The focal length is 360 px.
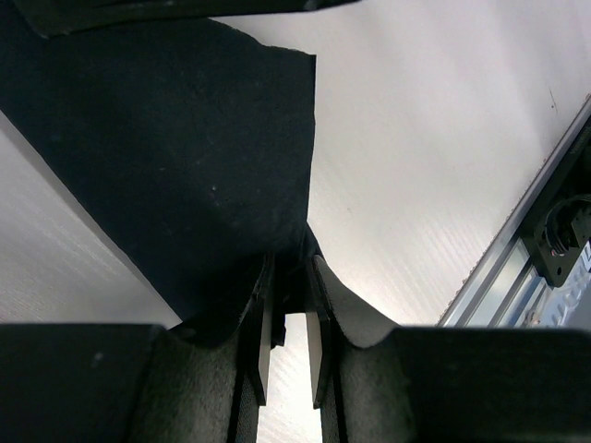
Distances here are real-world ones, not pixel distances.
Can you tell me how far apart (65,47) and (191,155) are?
47mm

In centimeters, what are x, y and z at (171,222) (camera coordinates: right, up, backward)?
(-4.4, 0.0, -12.8)

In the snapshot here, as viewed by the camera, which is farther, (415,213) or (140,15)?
(415,213)

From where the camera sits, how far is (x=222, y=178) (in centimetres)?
13.3

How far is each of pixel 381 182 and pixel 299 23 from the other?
0.085m

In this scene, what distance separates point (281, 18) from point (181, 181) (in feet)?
0.275

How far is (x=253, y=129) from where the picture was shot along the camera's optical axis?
0.449 ft

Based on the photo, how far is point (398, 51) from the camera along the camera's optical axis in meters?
0.188

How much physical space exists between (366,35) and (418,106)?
4.9 cm

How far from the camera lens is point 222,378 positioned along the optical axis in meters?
0.064

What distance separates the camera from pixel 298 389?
17.5 centimetres

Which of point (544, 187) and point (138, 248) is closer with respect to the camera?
point (138, 248)

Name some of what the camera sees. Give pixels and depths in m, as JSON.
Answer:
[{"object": "black napkin", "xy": [185, 157], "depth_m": 0.126}]

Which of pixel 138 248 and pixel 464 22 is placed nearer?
pixel 138 248

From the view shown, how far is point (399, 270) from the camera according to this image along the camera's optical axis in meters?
0.202

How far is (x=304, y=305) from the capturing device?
15.0 cm

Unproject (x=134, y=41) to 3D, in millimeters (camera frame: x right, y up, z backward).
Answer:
(-52, 58, -115)

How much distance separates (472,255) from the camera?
0.235 m
